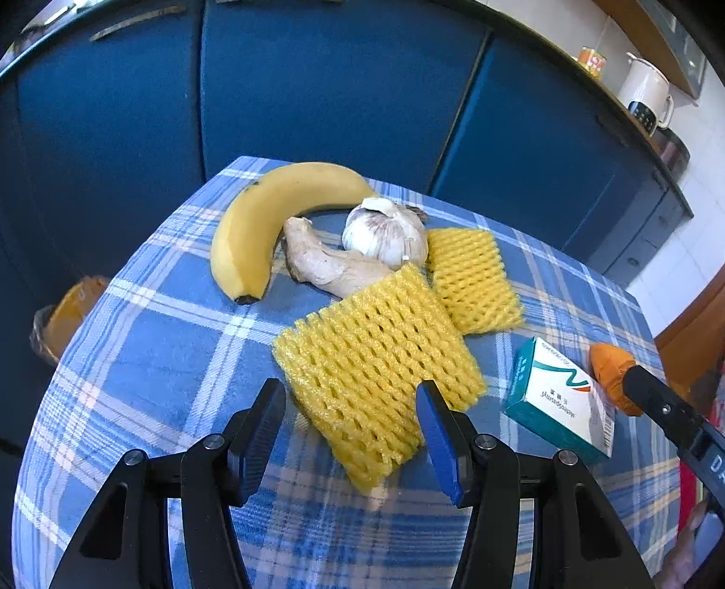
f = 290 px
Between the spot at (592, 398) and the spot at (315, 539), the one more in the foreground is the spot at (315, 539).
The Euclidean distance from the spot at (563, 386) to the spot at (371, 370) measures 11.8 centimetres.
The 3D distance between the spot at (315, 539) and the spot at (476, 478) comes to 7.2 centimetres.
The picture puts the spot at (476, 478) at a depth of 6.3 centimetres.
